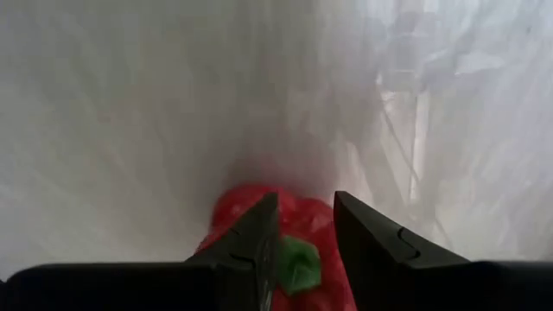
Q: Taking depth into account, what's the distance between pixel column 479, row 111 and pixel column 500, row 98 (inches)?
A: Around 0.3 in.
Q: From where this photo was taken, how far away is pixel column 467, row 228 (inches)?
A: Around 5.8 in.
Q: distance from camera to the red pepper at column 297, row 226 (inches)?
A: Around 4.9 in.
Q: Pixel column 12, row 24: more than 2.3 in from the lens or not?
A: Yep.
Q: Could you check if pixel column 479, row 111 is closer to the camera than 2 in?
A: Nope.
